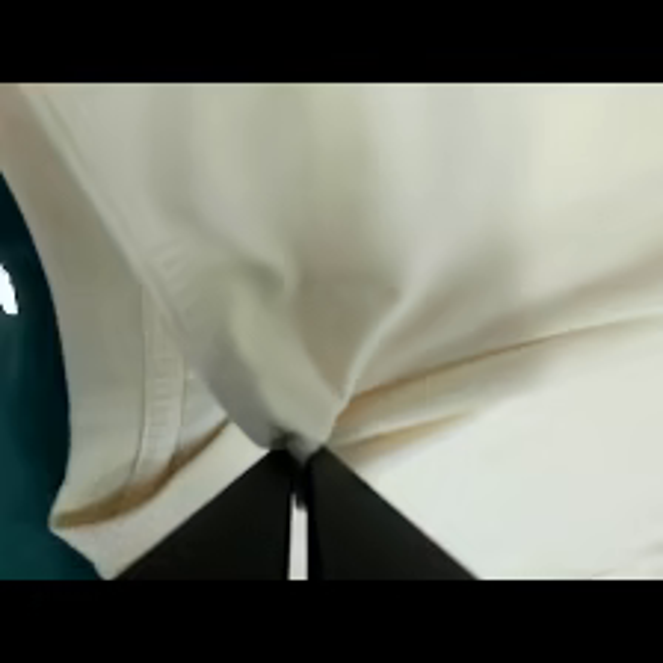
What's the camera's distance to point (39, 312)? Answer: Roughly 183 millimetres
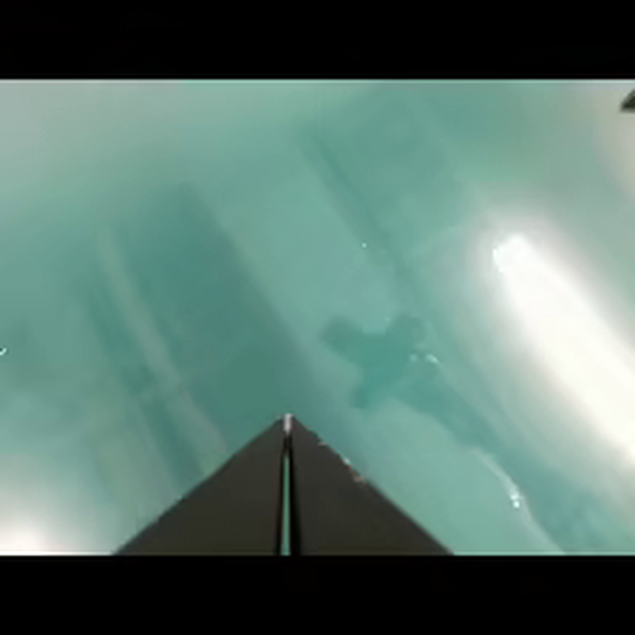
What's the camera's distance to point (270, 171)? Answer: Roughly 558 millimetres
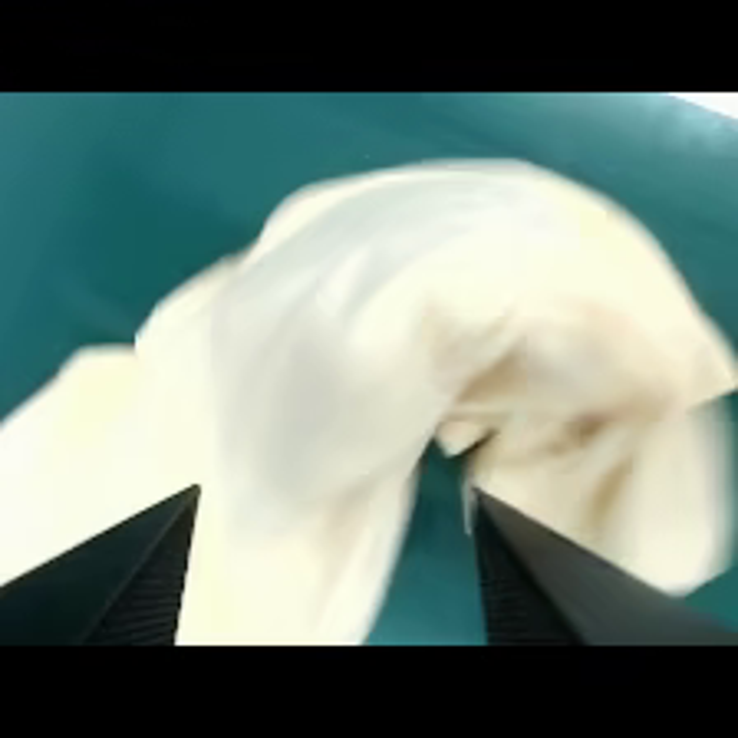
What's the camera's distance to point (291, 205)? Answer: Roughly 414 millimetres
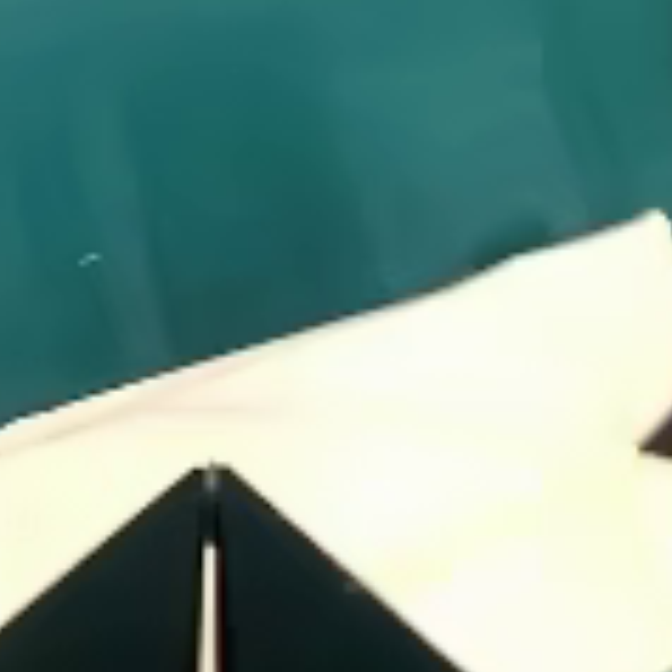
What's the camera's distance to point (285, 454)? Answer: Roughly 484 millimetres
